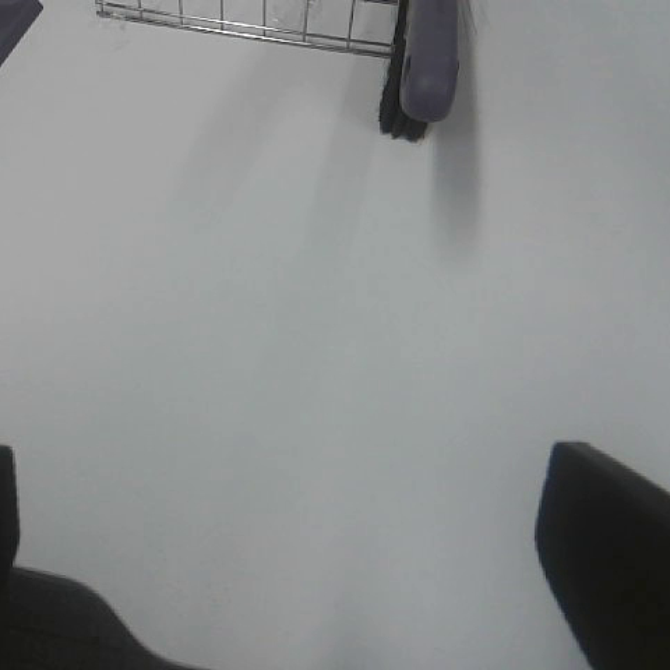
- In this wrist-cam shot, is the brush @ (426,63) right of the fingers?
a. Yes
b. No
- a.
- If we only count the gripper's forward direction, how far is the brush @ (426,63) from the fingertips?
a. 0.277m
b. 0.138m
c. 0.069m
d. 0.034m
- a.
